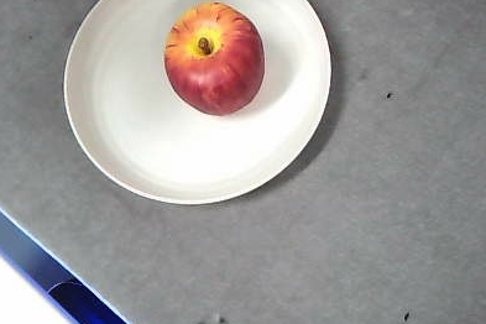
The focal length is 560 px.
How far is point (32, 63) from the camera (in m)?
0.46
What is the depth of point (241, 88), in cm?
38.6
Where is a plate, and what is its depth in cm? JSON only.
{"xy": [170, 152], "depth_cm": 42.5}
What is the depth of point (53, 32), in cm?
46.3
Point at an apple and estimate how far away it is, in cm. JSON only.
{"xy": [214, 56], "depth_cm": 37.4}
